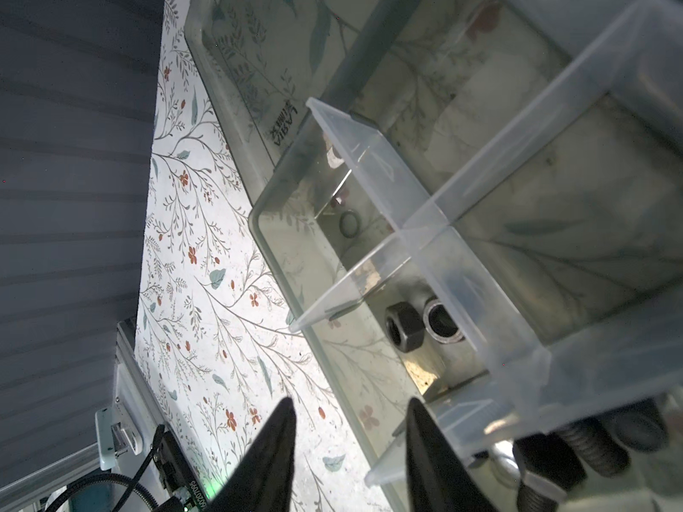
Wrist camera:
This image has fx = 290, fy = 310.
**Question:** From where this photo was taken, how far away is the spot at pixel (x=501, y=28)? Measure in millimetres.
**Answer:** Looks like 117mm.

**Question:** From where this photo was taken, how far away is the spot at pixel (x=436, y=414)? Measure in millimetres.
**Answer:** Looks like 134mm.

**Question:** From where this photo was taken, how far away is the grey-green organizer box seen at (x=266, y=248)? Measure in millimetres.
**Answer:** Looks like 157mm.

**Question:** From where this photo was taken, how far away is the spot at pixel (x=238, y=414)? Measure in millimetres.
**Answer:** Looks like 287mm.

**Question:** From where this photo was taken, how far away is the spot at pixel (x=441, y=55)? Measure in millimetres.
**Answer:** Looks like 134mm.

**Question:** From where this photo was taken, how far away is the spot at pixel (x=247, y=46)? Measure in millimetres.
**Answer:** Looks like 220mm.

